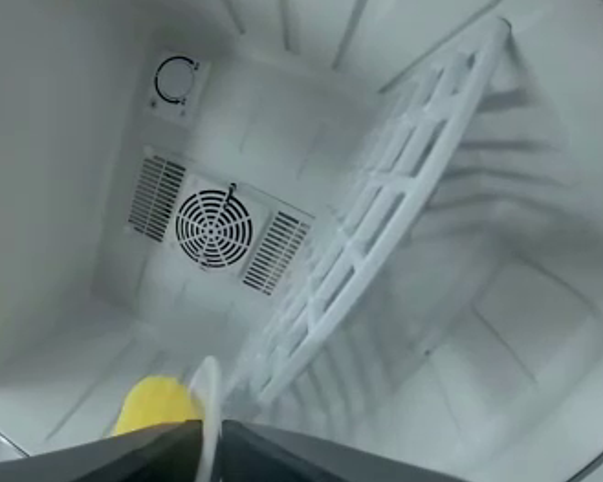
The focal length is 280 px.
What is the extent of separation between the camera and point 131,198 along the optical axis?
261 millimetres

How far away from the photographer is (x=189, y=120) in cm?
24.3

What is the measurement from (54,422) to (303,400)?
29.9 centimetres

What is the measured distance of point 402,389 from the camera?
27.7 cm

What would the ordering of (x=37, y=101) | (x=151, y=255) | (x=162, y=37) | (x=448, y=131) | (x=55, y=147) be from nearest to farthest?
(x=448, y=131), (x=37, y=101), (x=55, y=147), (x=162, y=37), (x=151, y=255)

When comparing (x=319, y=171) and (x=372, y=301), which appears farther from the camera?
(x=372, y=301)

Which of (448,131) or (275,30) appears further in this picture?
(275,30)

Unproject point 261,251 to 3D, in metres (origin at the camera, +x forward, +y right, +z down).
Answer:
(0.280, -0.040, 0.011)

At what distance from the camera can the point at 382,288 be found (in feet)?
0.98

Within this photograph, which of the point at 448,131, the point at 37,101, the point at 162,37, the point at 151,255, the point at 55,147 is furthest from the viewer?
the point at 151,255

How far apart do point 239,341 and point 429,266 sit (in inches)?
8.98

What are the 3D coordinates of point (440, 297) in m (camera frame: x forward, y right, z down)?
(0.294, 0.149, 0.055)

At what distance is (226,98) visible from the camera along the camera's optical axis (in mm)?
240

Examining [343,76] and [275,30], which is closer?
[275,30]

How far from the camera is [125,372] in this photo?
9.36 inches

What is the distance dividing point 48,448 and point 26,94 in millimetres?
283

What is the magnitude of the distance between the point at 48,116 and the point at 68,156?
1.79 inches

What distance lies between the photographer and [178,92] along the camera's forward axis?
23.5cm

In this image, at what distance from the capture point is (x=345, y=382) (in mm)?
330

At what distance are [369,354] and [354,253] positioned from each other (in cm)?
23.7

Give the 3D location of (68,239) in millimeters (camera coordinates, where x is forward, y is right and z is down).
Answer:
(216, -231, -10)

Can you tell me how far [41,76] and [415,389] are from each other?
410mm

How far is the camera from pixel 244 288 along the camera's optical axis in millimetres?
295
